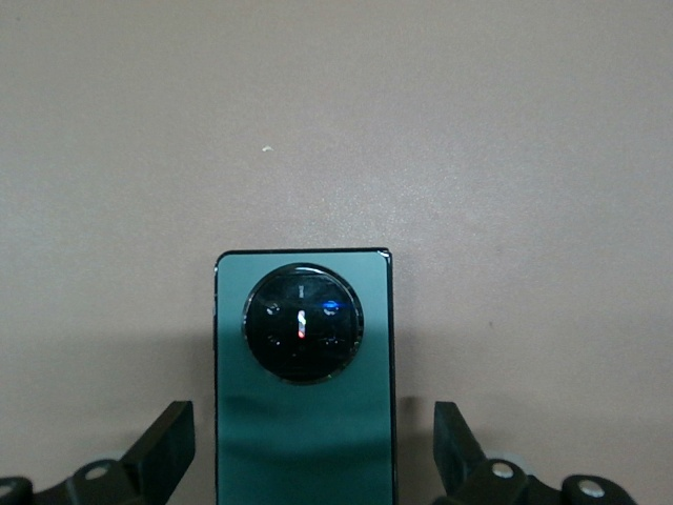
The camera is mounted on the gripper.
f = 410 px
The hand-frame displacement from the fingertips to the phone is 3 millimeters left, 24 millimeters up and 4 millimeters back.
